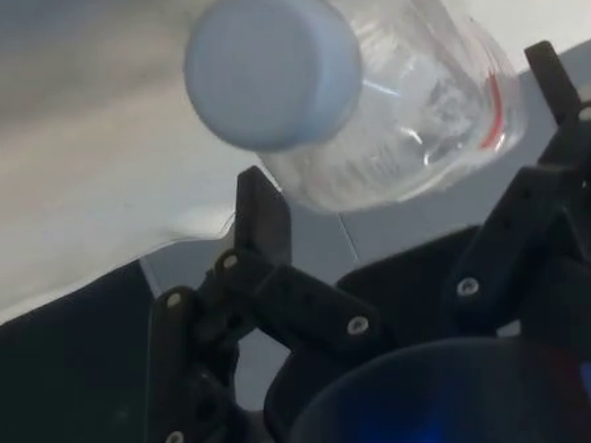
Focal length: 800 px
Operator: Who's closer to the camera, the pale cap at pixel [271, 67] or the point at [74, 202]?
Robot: the pale cap at pixel [271, 67]
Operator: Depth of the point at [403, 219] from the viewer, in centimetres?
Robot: 130.8cm
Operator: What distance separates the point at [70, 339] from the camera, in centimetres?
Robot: 128.4cm
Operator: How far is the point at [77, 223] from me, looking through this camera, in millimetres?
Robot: 458mm
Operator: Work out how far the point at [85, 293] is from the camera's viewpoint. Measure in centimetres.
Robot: 134.7cm
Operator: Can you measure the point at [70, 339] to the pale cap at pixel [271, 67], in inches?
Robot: 47.5in
